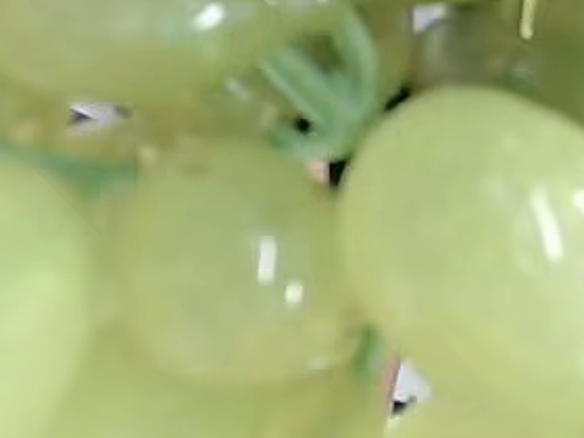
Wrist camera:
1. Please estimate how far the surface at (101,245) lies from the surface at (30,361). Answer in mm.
It comes to 15 millimeters.
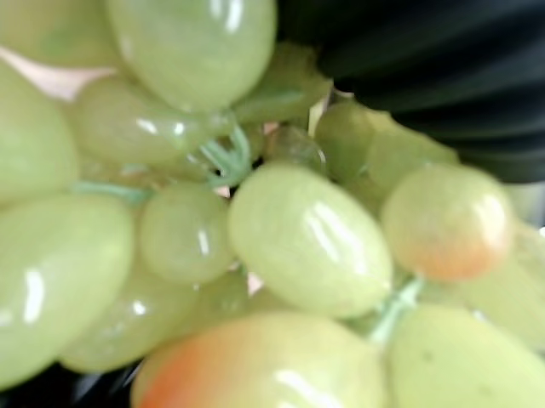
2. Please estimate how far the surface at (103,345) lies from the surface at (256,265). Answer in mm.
It comes to 48 millimeters.
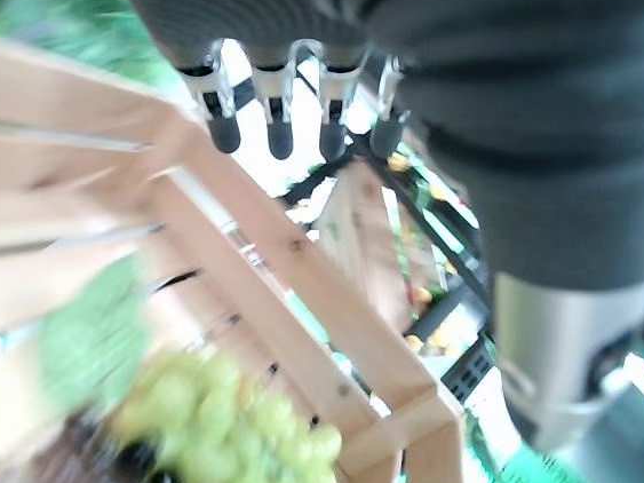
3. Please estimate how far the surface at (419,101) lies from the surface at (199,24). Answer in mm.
It comes to 46 millimeters.
